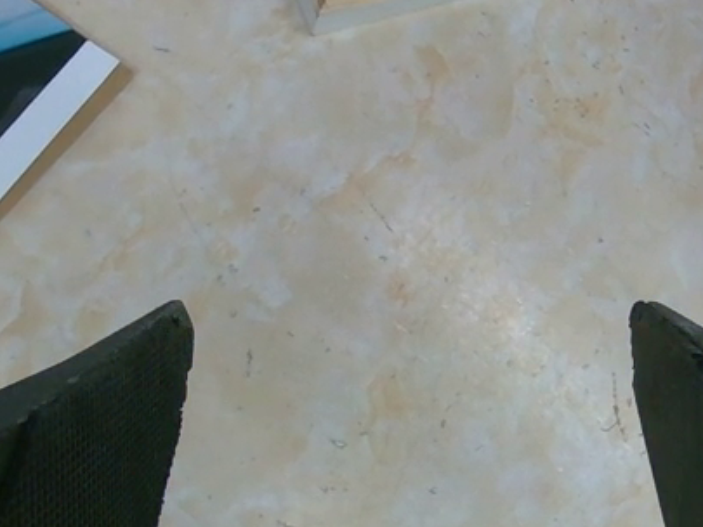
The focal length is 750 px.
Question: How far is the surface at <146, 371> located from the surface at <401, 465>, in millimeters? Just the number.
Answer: 222

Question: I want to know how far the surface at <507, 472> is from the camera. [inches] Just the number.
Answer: 13.2

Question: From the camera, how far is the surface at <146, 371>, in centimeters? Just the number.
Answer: 12.6

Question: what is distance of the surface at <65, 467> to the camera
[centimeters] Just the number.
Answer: 9.8

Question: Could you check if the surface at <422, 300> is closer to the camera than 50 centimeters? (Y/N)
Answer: Y

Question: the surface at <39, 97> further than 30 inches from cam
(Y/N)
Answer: N

